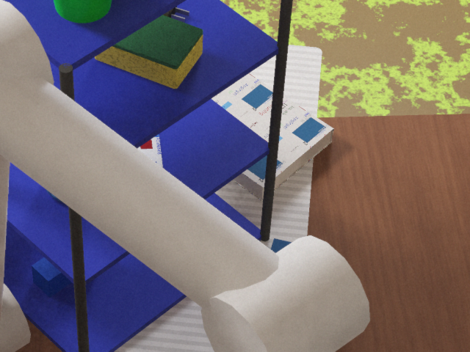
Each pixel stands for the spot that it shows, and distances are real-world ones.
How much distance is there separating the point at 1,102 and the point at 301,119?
91.4cm

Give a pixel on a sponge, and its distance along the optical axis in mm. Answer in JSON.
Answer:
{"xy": [158, 51], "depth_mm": 1636}

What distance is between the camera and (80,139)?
122.6cm

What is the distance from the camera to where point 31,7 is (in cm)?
147.1

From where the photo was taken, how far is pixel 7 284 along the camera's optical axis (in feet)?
6.233

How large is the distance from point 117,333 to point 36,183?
0.227m

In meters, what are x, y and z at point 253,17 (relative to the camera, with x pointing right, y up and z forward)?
(0.046, 0.386, 3.522)

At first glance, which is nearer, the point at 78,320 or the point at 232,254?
the point at 232,254

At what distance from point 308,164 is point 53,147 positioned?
0.889 metres

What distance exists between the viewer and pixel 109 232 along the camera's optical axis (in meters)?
1.242

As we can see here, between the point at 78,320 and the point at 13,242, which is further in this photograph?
the point at 13,242

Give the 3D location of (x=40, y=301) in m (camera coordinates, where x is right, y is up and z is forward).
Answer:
(-0.253, -0.164, 1.884)

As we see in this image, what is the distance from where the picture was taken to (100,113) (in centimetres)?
162.2

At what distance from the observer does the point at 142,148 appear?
1828 millimetres

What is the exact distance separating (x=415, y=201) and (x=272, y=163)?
280mm

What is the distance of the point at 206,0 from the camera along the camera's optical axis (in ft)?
5.751

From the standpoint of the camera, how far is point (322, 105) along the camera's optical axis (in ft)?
10.952

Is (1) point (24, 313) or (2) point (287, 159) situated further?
(2) point (287, 159)
